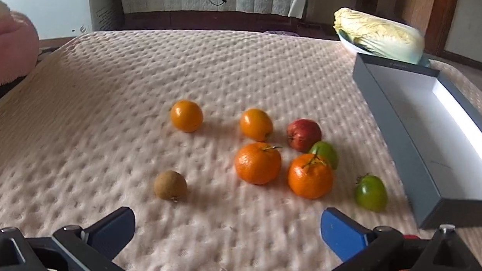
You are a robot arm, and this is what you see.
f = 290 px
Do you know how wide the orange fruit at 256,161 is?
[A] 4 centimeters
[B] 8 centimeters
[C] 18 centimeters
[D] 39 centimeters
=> [A] 4 centimeters
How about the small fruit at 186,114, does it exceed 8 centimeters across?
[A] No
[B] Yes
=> [A] No
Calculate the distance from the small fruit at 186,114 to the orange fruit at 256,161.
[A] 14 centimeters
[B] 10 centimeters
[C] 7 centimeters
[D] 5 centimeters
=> [B] 10 centimeters
